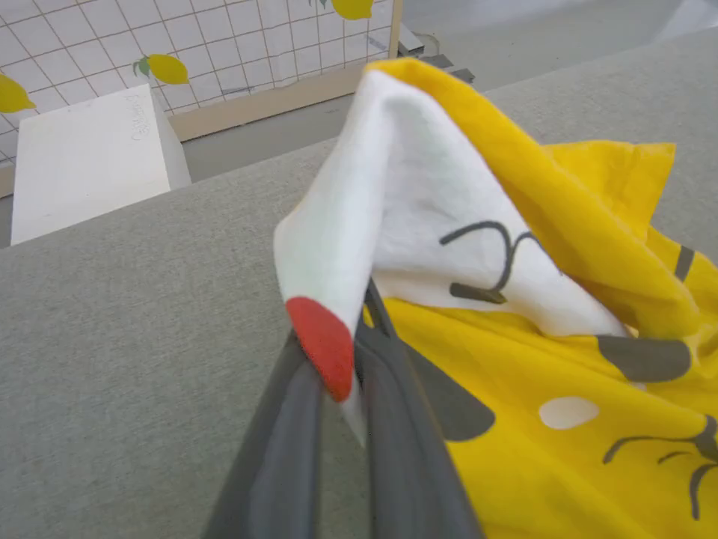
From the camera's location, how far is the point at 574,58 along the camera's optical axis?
851 millimetres

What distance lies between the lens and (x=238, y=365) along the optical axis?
162 mm

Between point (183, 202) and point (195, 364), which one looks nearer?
point (195, 364)

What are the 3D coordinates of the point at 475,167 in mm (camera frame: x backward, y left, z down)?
(-97, -30, -27)

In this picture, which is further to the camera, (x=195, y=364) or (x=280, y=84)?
(x=280, y=84)

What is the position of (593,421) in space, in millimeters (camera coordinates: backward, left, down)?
(-129, -79, 51)

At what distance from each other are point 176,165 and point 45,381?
49.0 centimetres

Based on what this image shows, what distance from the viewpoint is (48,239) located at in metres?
0.206

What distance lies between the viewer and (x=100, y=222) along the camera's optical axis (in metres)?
0.211

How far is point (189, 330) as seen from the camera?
0.557ft

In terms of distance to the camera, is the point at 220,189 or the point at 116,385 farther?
the point at 220,189

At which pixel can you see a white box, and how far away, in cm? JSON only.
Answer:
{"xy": [90, 158], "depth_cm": 49.0}

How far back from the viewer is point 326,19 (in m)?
0.606

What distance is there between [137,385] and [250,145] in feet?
2.083

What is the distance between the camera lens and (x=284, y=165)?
0.773 feet

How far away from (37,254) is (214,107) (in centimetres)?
54.8

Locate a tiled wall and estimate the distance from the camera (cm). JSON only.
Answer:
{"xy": [75, 44], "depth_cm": 47.2}

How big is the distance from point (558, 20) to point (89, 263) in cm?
116.7

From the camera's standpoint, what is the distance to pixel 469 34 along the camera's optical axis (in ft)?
2.893
